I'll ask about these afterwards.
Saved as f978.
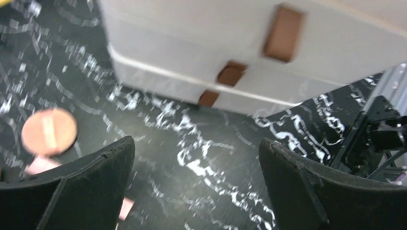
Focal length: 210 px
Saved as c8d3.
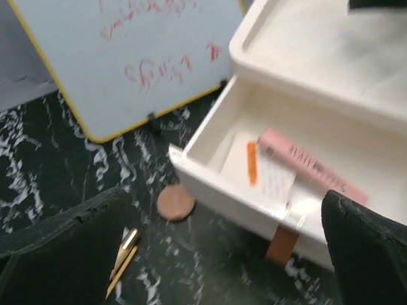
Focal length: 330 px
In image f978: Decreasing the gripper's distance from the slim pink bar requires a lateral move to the left.
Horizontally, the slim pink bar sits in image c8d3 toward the right.
